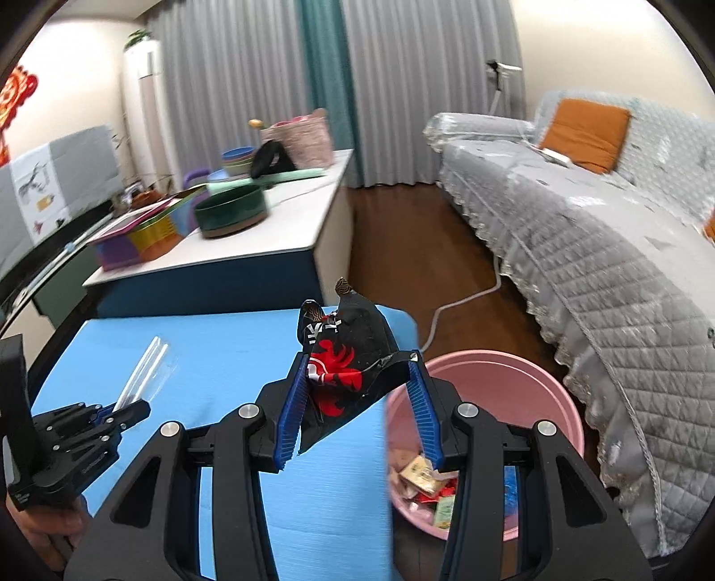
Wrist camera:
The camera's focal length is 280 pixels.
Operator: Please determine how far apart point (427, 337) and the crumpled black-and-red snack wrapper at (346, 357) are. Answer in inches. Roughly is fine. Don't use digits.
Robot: Twenty-seven inches.
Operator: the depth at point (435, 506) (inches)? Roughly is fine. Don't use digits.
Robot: Fourteen inches.
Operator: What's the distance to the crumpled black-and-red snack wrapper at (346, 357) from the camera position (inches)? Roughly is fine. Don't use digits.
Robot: Four inches.
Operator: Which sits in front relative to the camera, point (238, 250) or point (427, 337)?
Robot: Point (238, 250).
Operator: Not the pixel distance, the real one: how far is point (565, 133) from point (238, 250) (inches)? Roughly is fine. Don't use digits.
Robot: Fifty-seven inches.
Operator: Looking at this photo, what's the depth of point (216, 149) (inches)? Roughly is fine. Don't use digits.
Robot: Seventy-three inches.
